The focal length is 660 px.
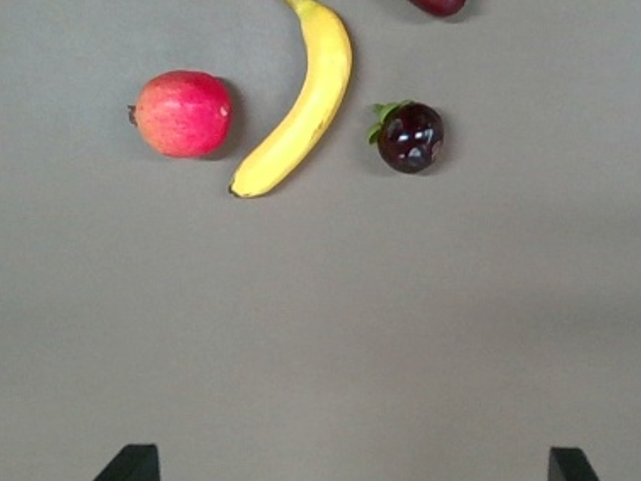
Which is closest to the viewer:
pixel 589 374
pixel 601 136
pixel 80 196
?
pixel 601 136

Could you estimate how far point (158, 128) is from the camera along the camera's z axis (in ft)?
1.85

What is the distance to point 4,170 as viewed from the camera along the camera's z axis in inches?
25.95

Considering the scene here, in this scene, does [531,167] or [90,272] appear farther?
[90,272]

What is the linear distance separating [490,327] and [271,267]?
0.22 m

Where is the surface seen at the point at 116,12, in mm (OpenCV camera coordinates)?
(-184, -207, 618)

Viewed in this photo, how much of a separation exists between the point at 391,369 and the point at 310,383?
0.08 m

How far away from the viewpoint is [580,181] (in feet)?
1.91

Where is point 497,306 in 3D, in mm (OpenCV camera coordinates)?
(169, 63, 615)

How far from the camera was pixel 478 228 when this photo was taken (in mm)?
605

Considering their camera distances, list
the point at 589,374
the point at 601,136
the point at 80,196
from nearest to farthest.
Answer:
the point at 601,136 → the point at 589,374 → the point at 80,196

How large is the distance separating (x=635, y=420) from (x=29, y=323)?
60.4cm

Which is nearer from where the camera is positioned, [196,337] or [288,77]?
[288,77]

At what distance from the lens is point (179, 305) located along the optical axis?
66.0 centimetres

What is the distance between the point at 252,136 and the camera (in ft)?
2.04

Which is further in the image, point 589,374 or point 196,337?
point 196,337

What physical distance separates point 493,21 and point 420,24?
6.5cm

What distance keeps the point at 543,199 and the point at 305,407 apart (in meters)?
0.31

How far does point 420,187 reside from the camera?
606 mm

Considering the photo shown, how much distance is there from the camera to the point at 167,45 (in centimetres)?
61.7

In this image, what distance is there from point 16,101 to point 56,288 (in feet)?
0.59

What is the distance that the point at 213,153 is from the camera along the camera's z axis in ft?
2.06

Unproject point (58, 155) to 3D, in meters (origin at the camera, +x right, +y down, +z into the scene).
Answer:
(-0.245, -0.080, 0.650)
